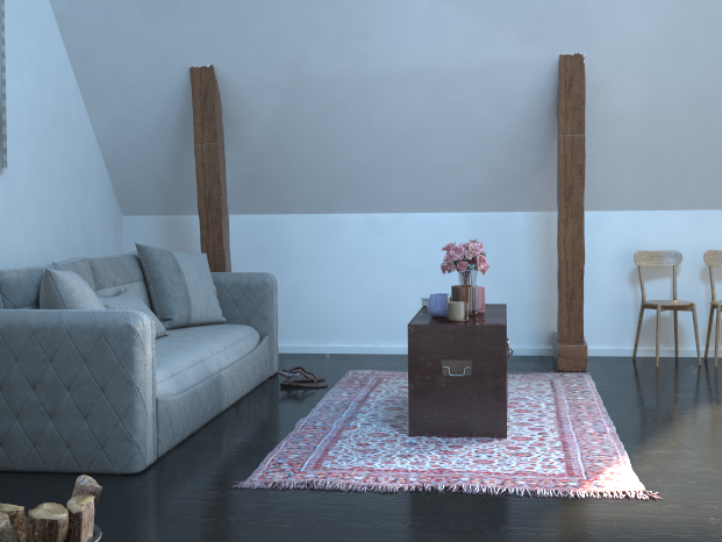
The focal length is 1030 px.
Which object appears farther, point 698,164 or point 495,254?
point 495,254

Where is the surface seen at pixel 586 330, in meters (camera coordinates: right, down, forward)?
(1.48, 0.39, 6.80)

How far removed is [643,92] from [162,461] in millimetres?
3608

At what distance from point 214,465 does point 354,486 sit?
2.11 feet

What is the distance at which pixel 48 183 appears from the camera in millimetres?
6041

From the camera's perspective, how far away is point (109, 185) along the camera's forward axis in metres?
6.97

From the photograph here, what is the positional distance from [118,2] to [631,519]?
13.9ft

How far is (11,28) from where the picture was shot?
5566 mm

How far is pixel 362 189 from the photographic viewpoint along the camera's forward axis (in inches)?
268

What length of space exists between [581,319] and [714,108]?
148 centimetres

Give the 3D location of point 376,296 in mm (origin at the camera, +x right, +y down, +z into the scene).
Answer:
(102, 167, 6981)

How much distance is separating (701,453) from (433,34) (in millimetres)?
2892

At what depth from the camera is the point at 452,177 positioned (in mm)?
6661

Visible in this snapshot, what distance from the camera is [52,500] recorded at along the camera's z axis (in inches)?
142

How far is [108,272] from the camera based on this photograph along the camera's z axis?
5323mm

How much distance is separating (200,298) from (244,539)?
273cm

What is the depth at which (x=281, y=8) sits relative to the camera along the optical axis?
591cm

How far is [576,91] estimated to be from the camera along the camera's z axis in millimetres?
5969

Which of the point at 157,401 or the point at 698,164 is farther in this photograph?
the point at 698,164

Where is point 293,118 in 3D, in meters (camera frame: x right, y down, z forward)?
(-0.42, -0.96, 6.45)

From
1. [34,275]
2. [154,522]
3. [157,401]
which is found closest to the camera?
[154,522]

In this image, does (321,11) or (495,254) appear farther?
(495,254)

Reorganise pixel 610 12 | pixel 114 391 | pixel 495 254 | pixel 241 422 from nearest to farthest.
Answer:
1. pixel 114 391
2. pixel 241 422
3. pixel 610 12
4. pixel 495 254
